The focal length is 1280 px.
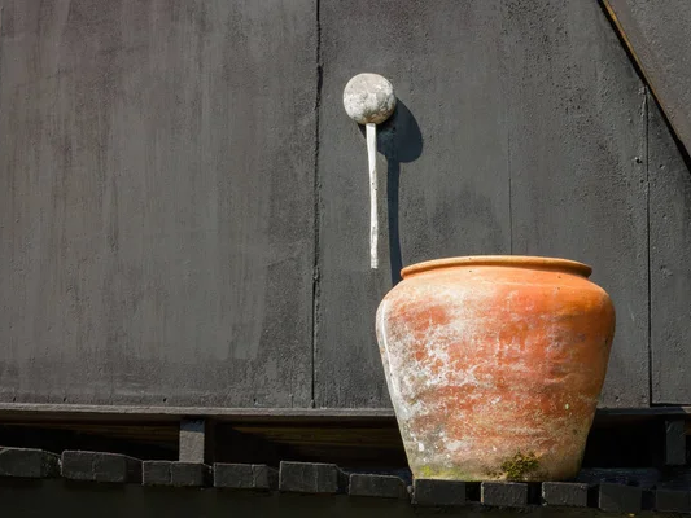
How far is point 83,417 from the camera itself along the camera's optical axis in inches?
187

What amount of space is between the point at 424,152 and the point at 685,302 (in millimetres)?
1108

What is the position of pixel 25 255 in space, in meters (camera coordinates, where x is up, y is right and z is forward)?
(0.01, -1.22, 4.86)

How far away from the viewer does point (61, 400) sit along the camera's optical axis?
4770mm

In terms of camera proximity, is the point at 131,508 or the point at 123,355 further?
the point at 123,355

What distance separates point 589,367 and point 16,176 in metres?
2.33

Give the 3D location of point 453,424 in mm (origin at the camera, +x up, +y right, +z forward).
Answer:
(-505, 329, 3915)

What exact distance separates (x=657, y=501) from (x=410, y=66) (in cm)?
190

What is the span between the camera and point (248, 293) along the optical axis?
4.75m

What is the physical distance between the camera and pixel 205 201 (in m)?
4.80

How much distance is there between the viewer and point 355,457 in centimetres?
613

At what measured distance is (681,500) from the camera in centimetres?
377

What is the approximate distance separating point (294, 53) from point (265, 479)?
184 centimetres

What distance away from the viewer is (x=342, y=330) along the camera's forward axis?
15.5ft

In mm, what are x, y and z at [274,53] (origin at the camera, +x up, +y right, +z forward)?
(780, -271, 4855)

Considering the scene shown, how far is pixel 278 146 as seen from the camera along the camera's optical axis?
4804 mm

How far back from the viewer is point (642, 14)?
4656mm

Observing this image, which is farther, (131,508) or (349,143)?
(349,143)

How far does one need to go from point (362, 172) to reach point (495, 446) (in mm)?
1327

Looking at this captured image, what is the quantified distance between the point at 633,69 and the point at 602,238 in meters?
0.66
